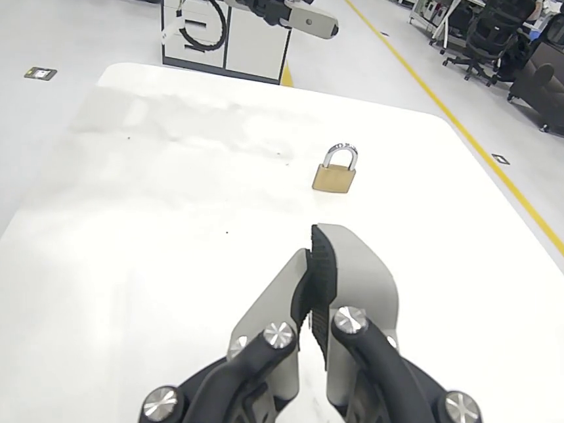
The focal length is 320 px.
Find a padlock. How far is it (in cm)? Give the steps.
Location: (333, 177)
Endpoints: (322, 163), (354, 174)
Apparent span = sqrt((354 - 322)^2 + (174 - 163)^2) = 34 px
Actual span: about 4.0 cm
Distance = focal length * actual span / apparent span = 320 * 4.0 / 34 = 37.6 cm
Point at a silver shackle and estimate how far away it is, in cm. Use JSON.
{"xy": [353, 151], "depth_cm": 35.6}
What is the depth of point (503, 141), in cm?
265.7
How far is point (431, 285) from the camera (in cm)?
31.9
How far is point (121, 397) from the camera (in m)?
0.19
